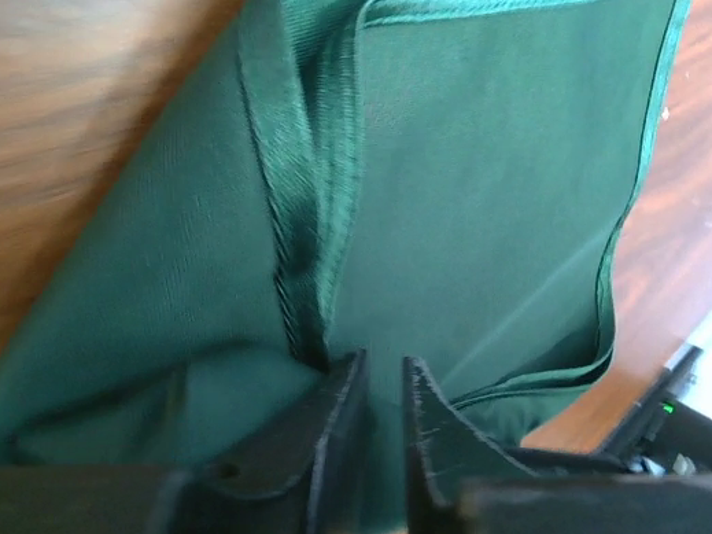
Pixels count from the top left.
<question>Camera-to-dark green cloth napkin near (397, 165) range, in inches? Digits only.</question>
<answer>5.4</answer>
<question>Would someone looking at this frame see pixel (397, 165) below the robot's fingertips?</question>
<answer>no</answer>
